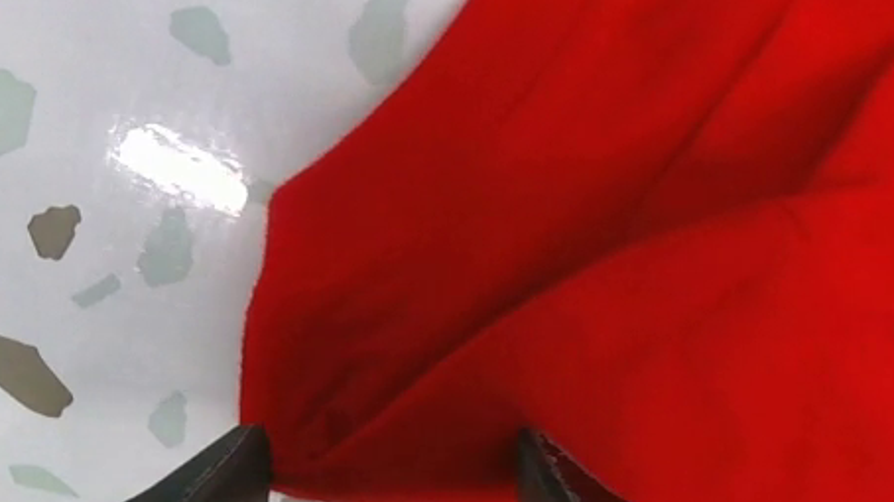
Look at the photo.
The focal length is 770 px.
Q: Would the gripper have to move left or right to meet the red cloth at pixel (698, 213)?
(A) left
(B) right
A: B
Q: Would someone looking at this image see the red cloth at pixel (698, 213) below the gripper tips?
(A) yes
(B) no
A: B
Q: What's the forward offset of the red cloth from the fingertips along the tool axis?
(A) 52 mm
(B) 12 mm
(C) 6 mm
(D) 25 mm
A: D
